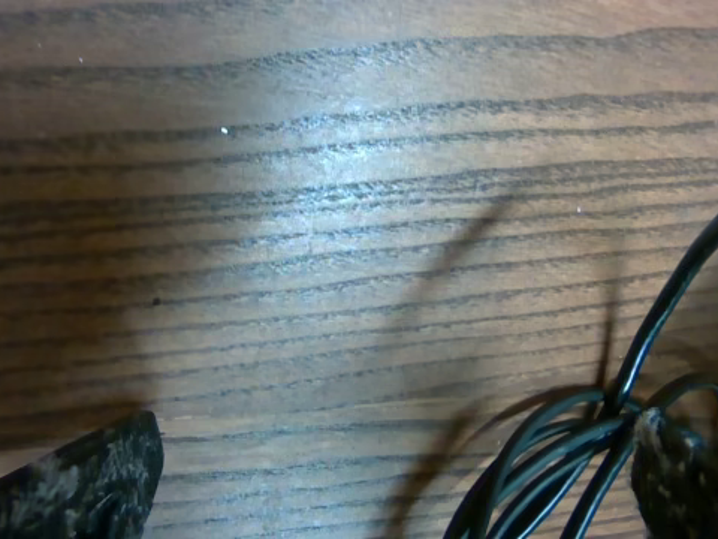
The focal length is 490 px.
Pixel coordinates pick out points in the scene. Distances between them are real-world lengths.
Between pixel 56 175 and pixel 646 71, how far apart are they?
0.15 metres

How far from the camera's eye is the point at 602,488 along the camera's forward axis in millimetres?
144

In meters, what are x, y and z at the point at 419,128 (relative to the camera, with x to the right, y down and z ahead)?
(0.015, -0.034, 0.115)

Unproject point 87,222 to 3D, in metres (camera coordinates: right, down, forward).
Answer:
(-0.053, -0.009, 0.100)

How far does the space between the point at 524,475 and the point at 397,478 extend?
36 mm

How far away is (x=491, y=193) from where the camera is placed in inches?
4.85

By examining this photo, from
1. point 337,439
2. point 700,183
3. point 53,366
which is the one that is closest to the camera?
point 53,366

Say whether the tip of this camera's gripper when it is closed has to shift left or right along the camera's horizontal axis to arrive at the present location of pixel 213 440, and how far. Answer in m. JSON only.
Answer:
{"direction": "left", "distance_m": 0.041}

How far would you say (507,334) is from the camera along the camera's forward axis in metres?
0.13

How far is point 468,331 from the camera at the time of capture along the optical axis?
5.05 inches

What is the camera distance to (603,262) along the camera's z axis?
137 millimetres

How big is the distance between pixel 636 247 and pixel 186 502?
0.458 ft

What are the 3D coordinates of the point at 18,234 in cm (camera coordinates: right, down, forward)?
(-6.4, -0.7, 9.7)

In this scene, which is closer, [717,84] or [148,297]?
[148,297]

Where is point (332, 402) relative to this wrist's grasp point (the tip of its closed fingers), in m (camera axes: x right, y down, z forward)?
(-0.014, -0.001, 0.026)

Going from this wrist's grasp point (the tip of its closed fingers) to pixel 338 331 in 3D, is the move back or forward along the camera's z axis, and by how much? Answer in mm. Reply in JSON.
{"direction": "forward", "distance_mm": 23}

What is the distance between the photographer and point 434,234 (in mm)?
121

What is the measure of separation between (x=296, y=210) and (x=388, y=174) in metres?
0.02

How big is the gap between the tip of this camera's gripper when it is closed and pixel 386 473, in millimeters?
39

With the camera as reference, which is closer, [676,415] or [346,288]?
[346,288]

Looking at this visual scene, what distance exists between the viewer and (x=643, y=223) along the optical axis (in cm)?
13.9

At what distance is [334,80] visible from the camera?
4.24 inches

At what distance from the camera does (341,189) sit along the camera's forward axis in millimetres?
112

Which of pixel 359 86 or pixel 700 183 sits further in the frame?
pixel 700 183

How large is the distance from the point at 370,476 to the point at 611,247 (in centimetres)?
9.4

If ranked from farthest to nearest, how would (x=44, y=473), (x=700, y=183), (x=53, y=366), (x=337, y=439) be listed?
(x=700, y=183) → (x=337, y=439) → (x=53, y=366) → (x=44, y=473)

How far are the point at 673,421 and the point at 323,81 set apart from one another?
0.16 meters
